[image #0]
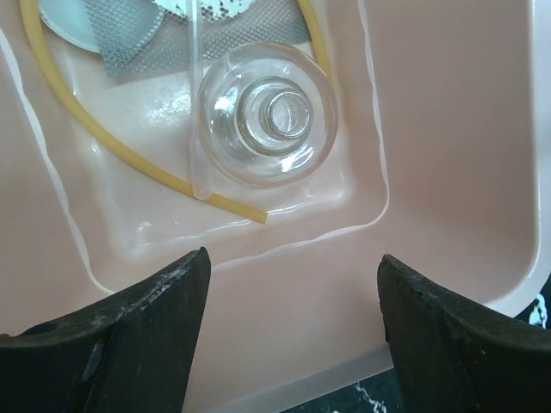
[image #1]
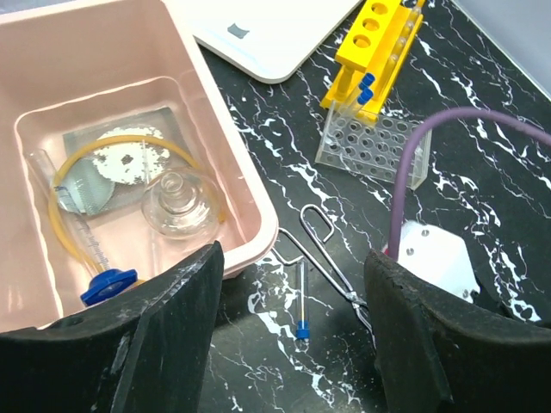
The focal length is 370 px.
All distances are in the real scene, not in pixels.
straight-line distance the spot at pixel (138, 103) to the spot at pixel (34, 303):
25.6 centimetres
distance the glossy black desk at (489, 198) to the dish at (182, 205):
37.9 centimetres
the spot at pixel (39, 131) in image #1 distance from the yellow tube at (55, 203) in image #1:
9.8 centimetres
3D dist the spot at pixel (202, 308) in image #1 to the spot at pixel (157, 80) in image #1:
39.2 centimetres
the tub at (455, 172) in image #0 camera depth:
16.5 centimetres
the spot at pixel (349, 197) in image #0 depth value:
25.7 centimetres
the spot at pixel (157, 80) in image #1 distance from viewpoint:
45.1 centimetres
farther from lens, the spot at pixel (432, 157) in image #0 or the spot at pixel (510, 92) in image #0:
the spot at pixel (432, 157) in image #0
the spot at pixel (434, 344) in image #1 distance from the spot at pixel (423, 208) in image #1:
40.9 centimetres
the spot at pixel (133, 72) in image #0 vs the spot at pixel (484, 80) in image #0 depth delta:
8.1 centimetres
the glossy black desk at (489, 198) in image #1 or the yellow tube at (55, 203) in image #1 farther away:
the glossy black desk
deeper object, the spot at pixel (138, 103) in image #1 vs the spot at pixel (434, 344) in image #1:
the spot at pixel (138, 103) in image #1
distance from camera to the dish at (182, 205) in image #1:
37.7 centimetres
